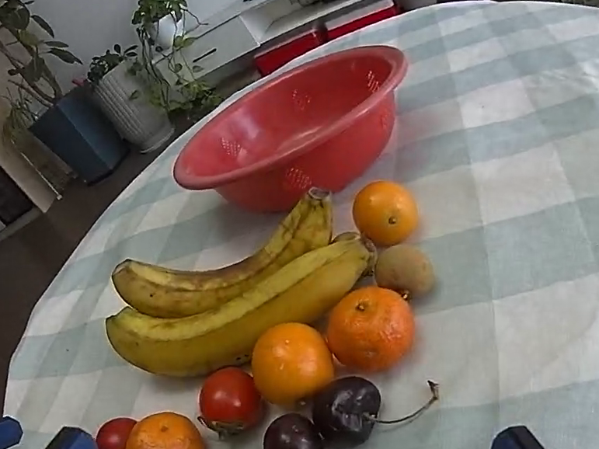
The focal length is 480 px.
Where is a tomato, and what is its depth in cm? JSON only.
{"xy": [232, 405], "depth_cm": 21.6}
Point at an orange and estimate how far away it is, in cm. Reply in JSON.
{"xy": [370, 332], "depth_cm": 19.9}
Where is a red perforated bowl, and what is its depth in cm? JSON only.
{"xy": [262, 135], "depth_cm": 41.4}
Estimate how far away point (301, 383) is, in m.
0.204
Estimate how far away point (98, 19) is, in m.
2.123
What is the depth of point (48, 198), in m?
2.951
